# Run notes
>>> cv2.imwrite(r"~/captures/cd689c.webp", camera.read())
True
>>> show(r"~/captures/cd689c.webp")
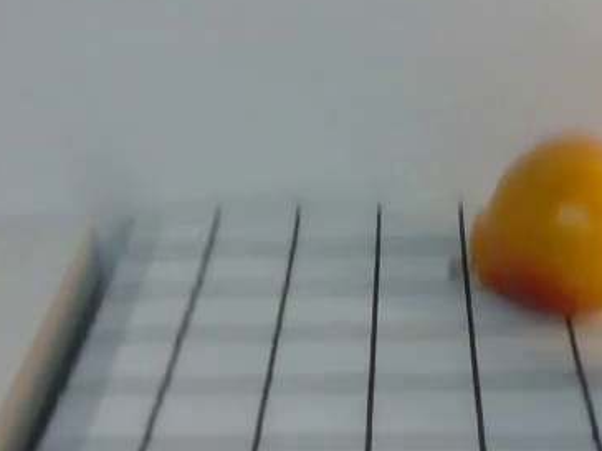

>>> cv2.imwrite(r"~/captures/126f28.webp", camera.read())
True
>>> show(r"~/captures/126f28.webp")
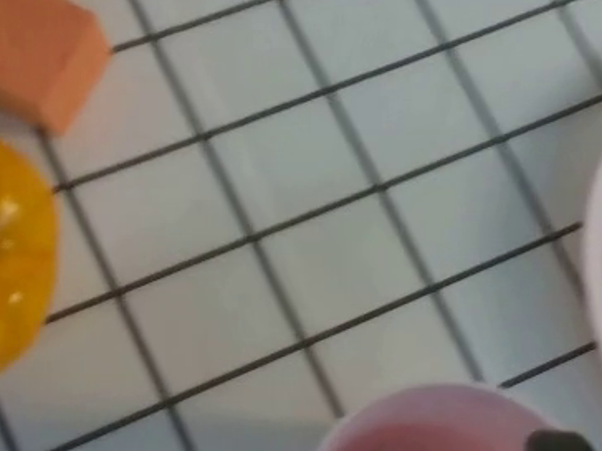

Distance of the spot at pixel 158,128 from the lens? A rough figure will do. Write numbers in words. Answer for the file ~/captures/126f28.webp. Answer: Thirty-six centimetres.
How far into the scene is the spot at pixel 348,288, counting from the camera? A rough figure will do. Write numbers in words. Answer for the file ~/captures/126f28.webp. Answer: Thirty-five centimetres.
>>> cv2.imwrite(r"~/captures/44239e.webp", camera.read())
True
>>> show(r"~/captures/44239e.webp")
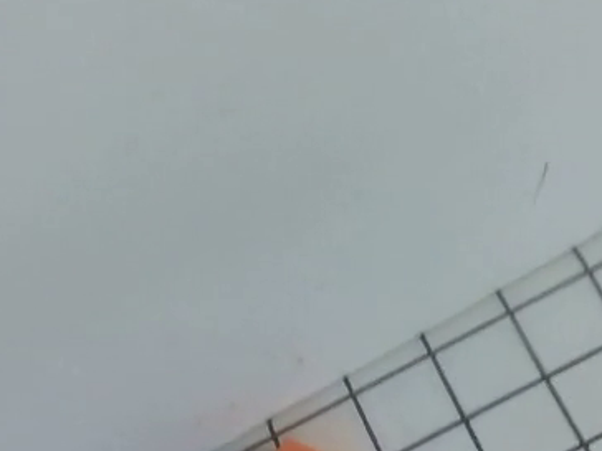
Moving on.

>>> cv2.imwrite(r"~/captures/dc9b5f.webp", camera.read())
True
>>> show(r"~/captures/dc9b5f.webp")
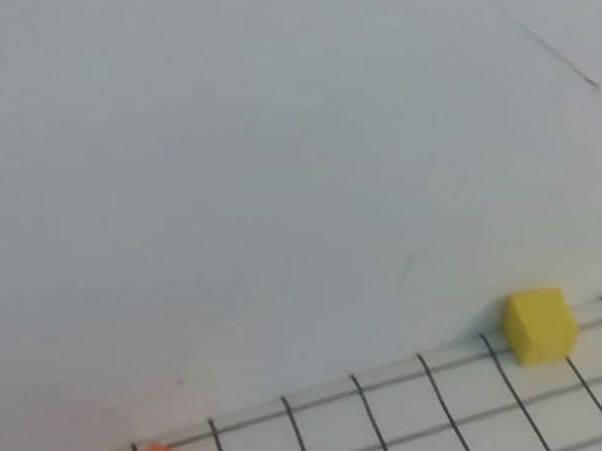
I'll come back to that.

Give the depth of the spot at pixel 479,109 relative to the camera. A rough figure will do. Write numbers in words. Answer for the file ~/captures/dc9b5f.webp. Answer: Fifty-four centimetres.
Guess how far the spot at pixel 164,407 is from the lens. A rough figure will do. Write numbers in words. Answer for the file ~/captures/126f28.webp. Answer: Thirty-four centimetres.
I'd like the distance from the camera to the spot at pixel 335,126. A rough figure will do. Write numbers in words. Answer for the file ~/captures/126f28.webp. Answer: Thirty-seven centimetres.
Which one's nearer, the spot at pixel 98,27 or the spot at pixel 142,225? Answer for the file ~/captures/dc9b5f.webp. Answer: The spot at pixel 98,27.
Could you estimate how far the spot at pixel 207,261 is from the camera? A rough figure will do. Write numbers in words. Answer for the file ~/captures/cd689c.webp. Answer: Fifty-six centimetres.
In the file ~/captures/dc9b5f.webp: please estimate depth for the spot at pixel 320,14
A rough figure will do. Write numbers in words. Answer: Forty-five centimetres.
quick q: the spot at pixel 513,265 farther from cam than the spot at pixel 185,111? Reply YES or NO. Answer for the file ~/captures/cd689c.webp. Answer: NO.
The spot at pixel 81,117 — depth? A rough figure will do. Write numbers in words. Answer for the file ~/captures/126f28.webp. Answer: Thirty-six centimetres.
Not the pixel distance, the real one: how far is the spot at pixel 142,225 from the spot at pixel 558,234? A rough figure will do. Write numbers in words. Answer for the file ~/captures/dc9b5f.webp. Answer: Twenty-eight centimetres.
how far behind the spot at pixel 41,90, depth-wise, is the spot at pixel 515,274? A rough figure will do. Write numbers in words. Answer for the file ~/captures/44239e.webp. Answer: Twenty-six centimetres.
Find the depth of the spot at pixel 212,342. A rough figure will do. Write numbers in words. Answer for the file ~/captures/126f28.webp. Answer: Thirty-four centimetres.
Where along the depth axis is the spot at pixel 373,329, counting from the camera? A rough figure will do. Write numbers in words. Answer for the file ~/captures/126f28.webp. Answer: Thirty-five centimetres.
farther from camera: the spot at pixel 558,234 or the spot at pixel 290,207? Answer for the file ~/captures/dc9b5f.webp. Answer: The spot at pixel 558,234.
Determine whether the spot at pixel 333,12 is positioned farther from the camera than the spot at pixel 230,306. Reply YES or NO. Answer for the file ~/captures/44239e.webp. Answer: NO.
